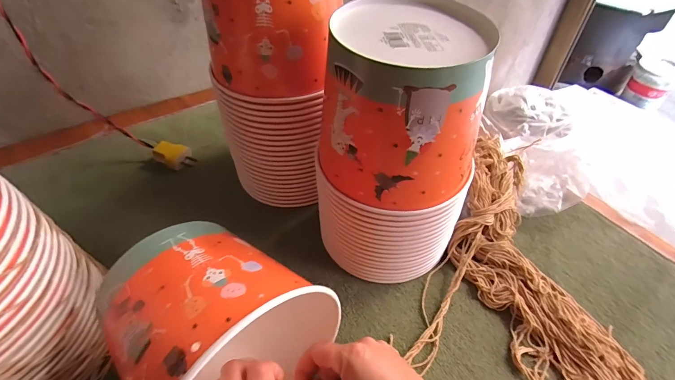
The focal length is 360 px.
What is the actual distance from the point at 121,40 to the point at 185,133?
0.606 ft

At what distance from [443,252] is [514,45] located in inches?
44.07

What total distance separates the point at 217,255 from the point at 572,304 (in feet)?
1.208

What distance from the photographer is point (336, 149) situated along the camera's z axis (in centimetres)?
31.7

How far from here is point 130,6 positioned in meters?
0.585

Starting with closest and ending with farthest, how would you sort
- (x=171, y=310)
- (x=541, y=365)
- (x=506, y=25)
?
(x=171, y=310) < (x=541, y=365) < (x=506, y=25)

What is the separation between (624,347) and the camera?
1.153 ft

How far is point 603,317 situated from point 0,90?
842mm

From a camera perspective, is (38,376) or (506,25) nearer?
(38,376)

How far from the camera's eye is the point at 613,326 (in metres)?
0.366

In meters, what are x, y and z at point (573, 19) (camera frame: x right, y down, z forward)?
(0.871, -0.626, 1.286)

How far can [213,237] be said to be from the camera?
308mm

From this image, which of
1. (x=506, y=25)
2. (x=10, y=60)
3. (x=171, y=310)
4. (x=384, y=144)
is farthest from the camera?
(x=506, y=25)

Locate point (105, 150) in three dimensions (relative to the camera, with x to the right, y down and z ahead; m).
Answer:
(-0.354, -0.059, 0.569)

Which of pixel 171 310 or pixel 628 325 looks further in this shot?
pixel 628 325

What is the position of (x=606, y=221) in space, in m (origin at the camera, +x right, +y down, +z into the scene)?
(0.371, 0.044, 0.470)

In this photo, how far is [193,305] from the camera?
240mm

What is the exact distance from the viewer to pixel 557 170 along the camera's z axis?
1.592 feet

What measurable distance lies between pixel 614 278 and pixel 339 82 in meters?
0.405

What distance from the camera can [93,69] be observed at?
604mm

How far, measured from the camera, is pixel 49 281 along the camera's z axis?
0.298 meters

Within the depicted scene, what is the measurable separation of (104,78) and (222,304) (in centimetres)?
56.0

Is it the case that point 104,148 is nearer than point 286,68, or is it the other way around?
point 286,68
